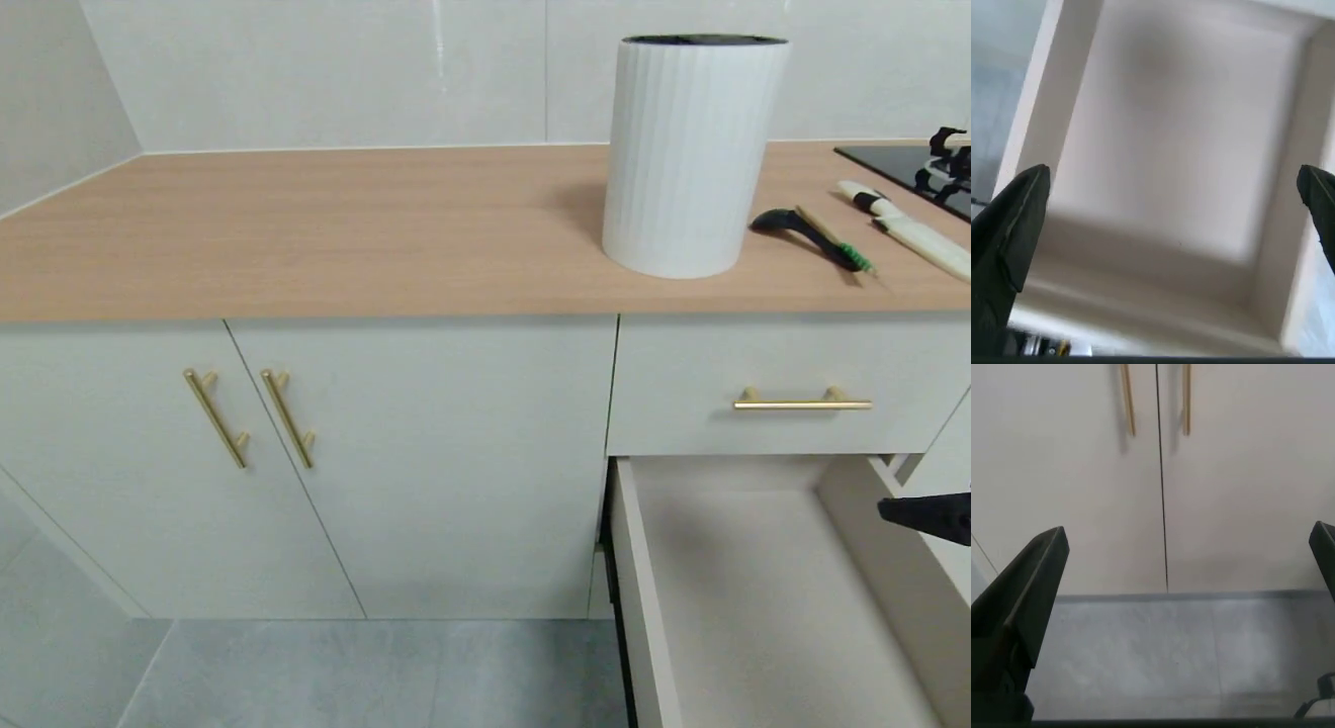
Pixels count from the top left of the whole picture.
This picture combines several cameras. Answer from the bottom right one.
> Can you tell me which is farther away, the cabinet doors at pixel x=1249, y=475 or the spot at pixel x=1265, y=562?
The spot at pixel x=1265, y=562
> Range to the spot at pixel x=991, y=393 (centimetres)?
45.3 centimetres
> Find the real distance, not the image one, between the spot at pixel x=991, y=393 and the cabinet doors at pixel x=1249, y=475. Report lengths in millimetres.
401 millimetres
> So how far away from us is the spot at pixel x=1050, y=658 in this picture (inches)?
32.2 inches
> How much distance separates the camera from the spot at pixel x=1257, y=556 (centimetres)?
70.2 centimetres
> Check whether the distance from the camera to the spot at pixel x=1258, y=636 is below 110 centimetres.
Yes
